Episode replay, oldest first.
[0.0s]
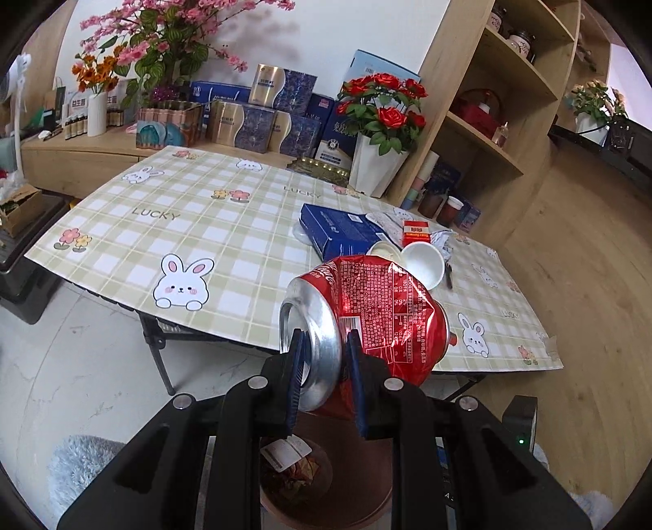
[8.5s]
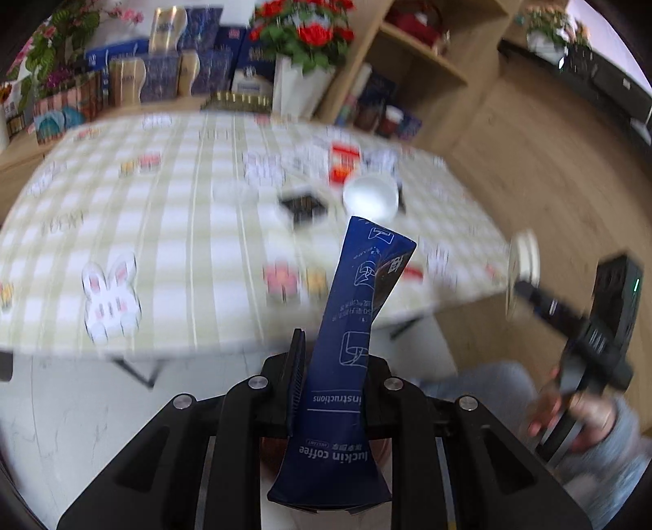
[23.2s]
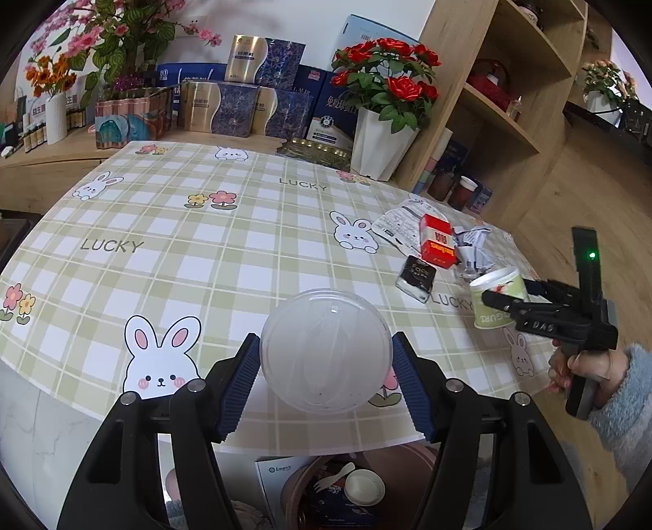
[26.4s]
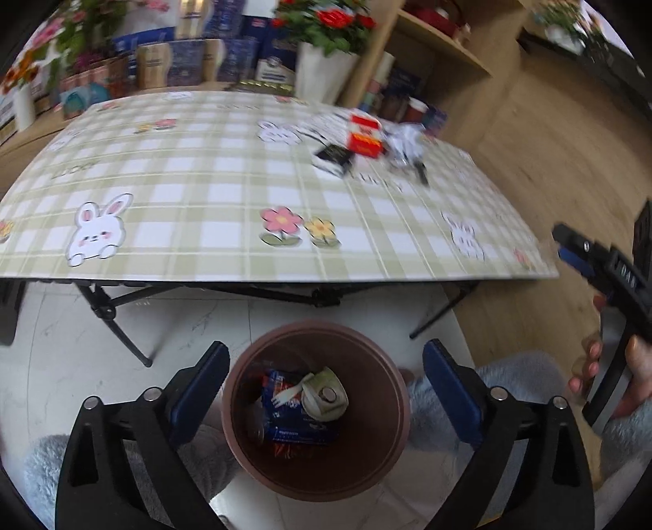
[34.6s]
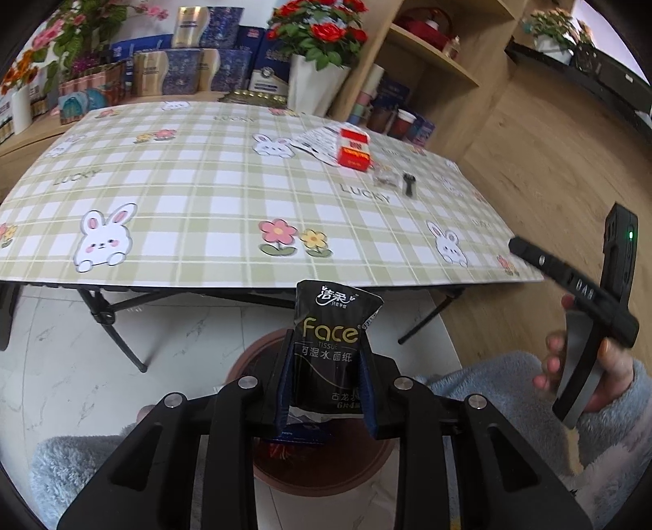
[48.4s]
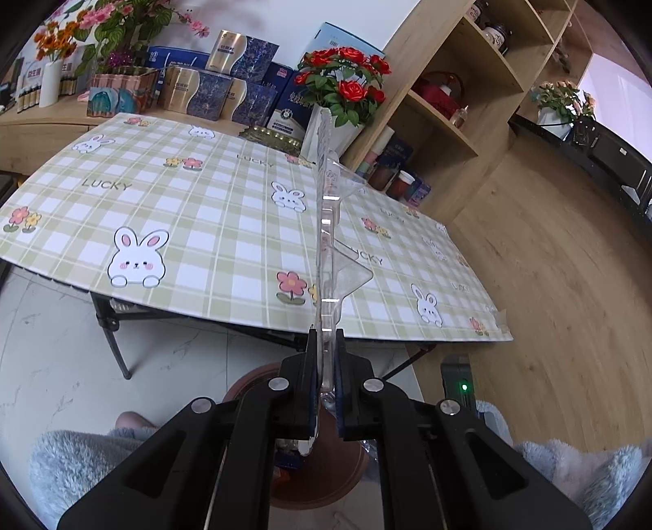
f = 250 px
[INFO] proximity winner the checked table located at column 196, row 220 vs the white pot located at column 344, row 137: The checked table
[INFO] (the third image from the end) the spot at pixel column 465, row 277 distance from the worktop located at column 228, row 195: 29.6 centimeters
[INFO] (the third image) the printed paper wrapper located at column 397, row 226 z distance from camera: 42.2 centimeters
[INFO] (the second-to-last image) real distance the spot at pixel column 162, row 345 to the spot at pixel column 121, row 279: 51.5 centimeters
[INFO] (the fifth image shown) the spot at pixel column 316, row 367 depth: 10.5 centimeters
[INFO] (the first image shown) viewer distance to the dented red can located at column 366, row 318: 12.7 centimeters
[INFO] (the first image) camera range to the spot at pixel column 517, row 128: 66.7 centimeters
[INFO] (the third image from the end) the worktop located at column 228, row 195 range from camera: 24.4 centimeters
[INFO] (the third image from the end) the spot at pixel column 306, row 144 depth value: 36.5 centimeters
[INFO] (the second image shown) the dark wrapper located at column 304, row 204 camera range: 34.0 centimeters
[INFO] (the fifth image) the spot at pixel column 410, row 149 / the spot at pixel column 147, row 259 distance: 76.3 centimeters
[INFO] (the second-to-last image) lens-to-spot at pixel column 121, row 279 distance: 16.8 centimeters
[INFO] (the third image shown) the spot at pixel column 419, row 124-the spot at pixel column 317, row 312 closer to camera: The spot at pixel column 317, row 312
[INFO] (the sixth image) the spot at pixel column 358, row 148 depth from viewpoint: 73.9 centimeters
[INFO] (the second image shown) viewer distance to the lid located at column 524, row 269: 15.5 centimeters
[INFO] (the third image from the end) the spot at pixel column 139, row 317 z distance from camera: 56.5 centimeters
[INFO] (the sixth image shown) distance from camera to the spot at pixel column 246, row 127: 75.0 centimeters
